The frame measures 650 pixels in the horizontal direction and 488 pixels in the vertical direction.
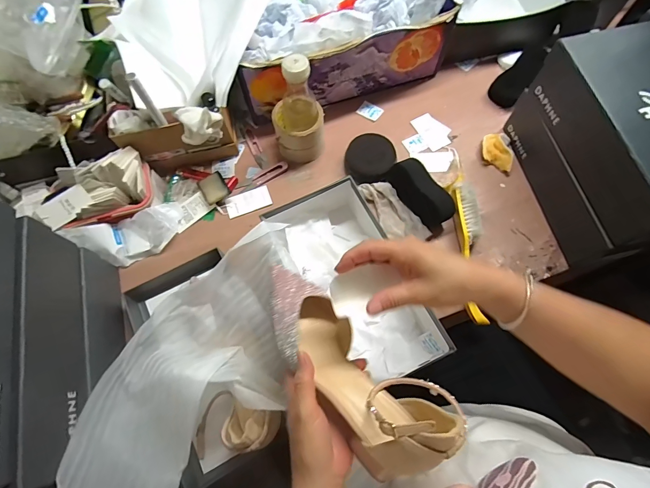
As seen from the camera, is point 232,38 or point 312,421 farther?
point 232,38

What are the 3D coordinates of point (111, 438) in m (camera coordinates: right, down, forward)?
(-0.254, 0.231, 0.412)

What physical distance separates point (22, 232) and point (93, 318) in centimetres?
14.5

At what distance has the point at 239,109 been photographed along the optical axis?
0.69m

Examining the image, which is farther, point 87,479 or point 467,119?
point 467,119

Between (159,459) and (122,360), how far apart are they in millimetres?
126

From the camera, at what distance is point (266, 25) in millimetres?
638

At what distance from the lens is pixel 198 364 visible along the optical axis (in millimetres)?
422

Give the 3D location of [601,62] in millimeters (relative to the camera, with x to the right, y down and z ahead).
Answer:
(368, -241, 461)

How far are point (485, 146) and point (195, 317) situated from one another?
0.57 metres

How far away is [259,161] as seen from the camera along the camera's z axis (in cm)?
65.8

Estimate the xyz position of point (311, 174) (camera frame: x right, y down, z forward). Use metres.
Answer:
(-0.025, -0.130, 0.648)

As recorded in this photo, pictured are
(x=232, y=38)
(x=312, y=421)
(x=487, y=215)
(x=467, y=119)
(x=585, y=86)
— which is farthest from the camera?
(x=467, y=119)

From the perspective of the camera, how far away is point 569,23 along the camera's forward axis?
0.68 metres

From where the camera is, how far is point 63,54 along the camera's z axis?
548mm

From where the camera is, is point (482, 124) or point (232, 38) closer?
point (232, 38)

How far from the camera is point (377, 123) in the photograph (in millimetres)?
679

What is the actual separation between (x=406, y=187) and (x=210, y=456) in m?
0.50

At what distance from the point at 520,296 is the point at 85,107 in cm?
67.9

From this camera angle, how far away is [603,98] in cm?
44.8

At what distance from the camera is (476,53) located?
2.287ft

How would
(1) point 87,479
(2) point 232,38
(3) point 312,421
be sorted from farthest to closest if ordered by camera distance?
(2) point 232,38, (1) point 87,479, (3) point 312,421

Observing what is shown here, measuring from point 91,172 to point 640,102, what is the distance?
2.594ft
